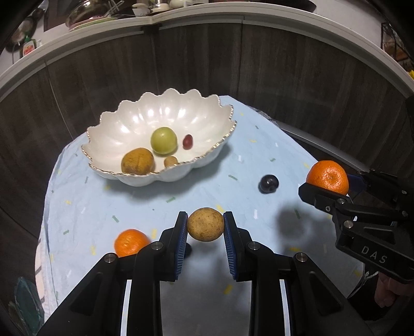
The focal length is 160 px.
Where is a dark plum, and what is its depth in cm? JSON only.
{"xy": [269, 184], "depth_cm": 21.6}
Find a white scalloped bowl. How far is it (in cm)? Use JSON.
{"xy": [128, 121], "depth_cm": 32.5}
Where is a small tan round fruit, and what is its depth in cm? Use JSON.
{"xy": [205, 224], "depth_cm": 10.4}
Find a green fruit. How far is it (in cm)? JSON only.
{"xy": [163, 140], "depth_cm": 25.6}
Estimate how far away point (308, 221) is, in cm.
18.9
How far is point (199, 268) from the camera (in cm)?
16.0
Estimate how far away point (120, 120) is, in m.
0.312
